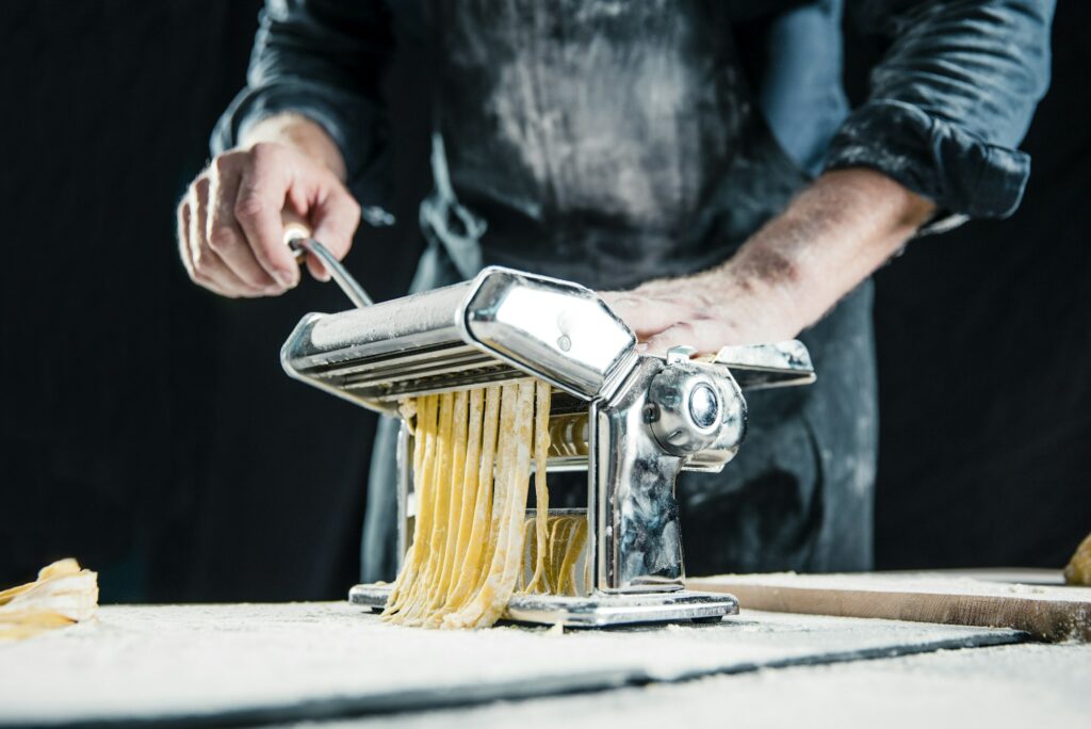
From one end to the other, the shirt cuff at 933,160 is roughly 108 mm.
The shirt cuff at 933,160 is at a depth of 917 mm.
